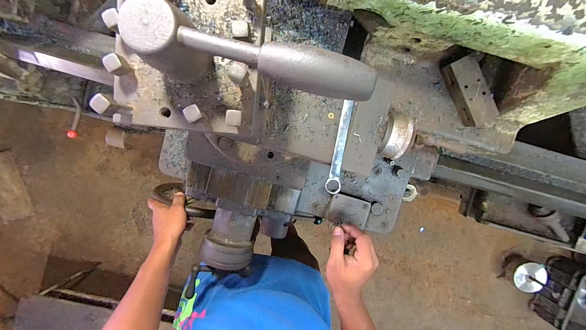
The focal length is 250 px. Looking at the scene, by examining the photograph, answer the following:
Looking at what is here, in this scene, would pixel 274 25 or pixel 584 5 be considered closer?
pixel 584 5

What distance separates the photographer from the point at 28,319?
1.113 meters

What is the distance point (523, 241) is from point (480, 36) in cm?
156.3

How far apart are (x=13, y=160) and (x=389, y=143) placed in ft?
6.590

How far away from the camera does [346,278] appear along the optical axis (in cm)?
40.6

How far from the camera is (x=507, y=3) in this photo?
24.8cm

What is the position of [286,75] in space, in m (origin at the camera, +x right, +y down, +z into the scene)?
(-0.004, -0.059, 0.164)

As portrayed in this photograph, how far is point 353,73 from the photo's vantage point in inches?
6.16

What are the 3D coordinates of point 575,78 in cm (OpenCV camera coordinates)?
(35.1, -10.7, 30.8)

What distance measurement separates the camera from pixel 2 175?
140.3cm

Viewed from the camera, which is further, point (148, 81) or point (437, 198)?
point (437, 198)

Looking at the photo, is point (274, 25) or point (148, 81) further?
point (274, 25)

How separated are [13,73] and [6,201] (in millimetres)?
1390

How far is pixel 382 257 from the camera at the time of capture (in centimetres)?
144.9

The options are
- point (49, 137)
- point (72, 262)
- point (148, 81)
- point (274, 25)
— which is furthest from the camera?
point (72, 262)

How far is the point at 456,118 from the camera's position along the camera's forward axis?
17.14 inches

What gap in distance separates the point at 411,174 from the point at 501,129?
166 millimetres

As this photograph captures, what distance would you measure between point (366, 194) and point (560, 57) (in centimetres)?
31.9

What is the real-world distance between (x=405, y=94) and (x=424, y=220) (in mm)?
1205

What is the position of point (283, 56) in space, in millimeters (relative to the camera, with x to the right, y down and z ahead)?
(-6, -70, 160)

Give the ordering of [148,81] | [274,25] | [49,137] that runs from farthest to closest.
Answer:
[49,137]
[274,25]
[148,81]

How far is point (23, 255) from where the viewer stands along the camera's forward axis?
148.7 cm

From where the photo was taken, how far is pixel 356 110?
35.7 cm
